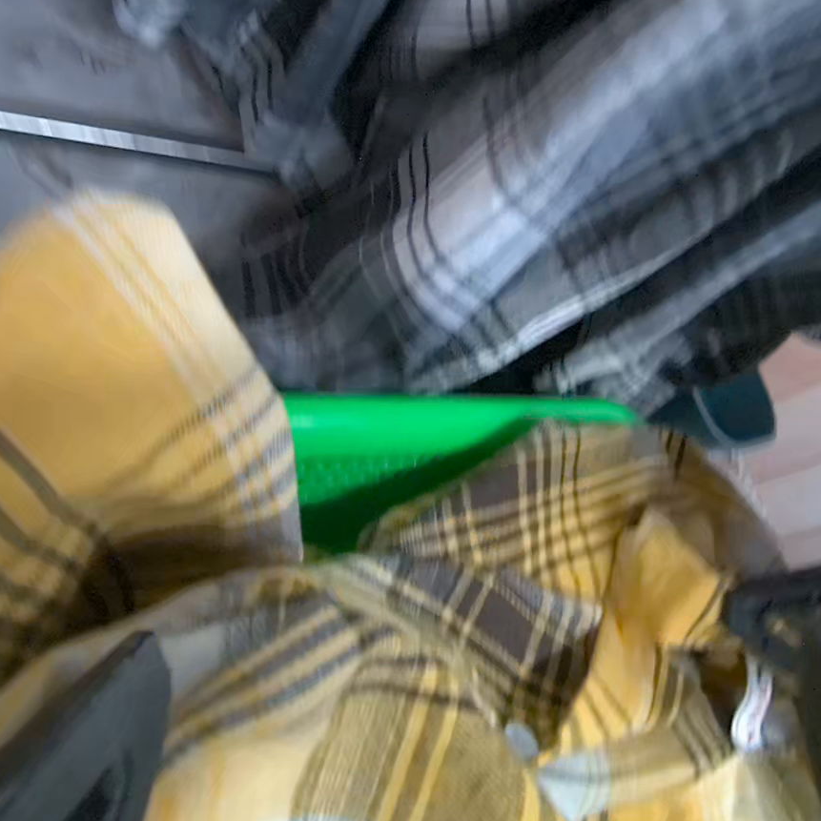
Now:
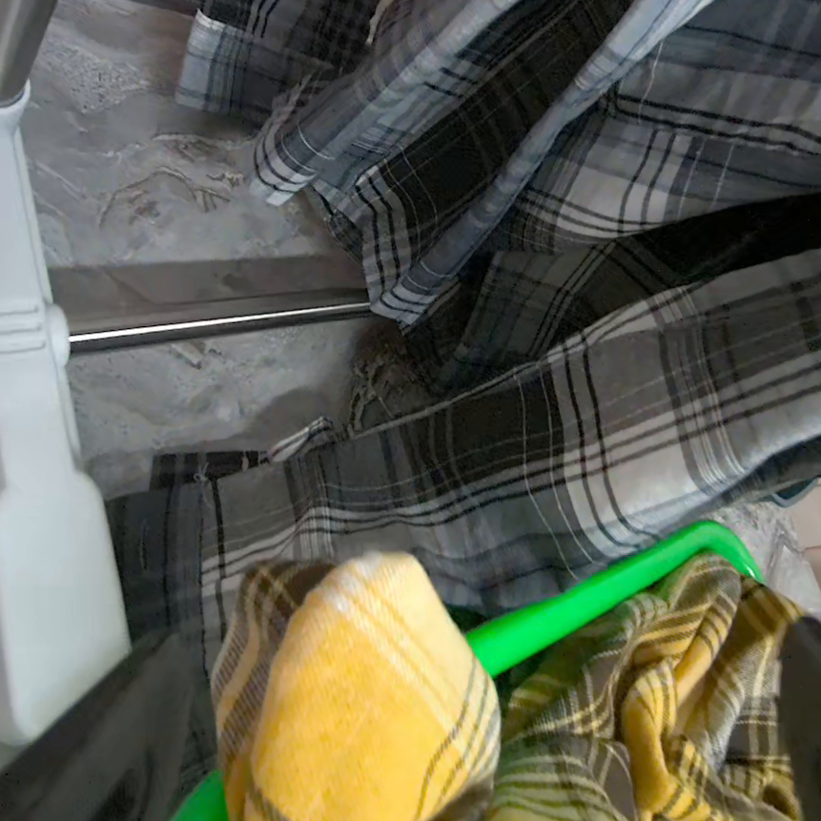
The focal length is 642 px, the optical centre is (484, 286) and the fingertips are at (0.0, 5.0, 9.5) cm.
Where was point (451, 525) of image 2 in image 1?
[302, 337]
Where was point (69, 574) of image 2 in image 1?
out of view
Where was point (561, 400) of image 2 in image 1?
[402, 186]
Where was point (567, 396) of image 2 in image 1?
[407, 179]
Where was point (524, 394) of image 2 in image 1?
[374, 196]
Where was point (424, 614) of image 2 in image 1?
[179, 274]
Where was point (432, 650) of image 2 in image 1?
[184, 311]
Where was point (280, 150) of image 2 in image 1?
out of view
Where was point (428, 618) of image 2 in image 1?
[183, 279]
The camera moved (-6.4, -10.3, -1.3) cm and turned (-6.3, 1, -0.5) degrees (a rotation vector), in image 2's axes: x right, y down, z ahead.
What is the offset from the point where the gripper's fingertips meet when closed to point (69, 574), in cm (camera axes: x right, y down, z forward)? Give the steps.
Match in image 1: out of view, so can't triangulate
Depth by eye ~ 19.6 cm
Right of the camera ~ -12.7 cm
Down from the camera ~ 8.2 cm
Offset = (right, down, depth) - fingertips = (-12.7, 8.2, 19.6) - (0.0, 5.0, 9.5) = (-12.7, 3.2, 10.1) cm
Would closing now pinch that exact spot? no
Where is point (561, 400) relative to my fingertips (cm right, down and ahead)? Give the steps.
Match in image 1: (402, 186)
Lens distortion: small
Corrected for the turn = (402, 186) rotated by (6.3, -1, 0.5) degrees = (390, 111)
Disparity in y = 111 - 400 = -289 px
Pixels from centre = 111 - 286 = -175 px
Depth = (focal length * move down - pixels from centre * move ahead) / disparity = (642 * (-10.3) - (-175) * (-1.3)) / (-289) = (-6612.6 - 227.5) / (-289) = -6840.1 / (-289) = 23.7 cm
Right of the camera ~ 2.8 cm
Down from the camera ~ 4.0 cm
Offset = (right, down, depth) - fingertips = (2.8, 4.0, 23.7) - (0.0, 5.0, 9.5) = (2.8, -1.0, 14.2) cm
Would closing now pinch that exact spot? no
